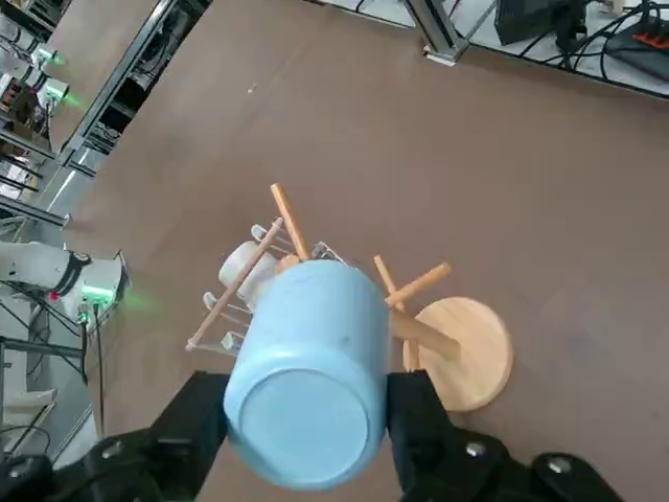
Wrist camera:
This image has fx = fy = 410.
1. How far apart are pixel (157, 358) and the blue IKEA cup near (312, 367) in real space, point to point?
about 97.5cm
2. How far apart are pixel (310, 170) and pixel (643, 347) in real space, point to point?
about 64.6cm
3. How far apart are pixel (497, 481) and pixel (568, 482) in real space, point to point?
about 1.3cm
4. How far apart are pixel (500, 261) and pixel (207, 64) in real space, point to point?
about 126.5cm
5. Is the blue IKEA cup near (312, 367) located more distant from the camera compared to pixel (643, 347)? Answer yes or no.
no
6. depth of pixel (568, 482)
about 7.9cm
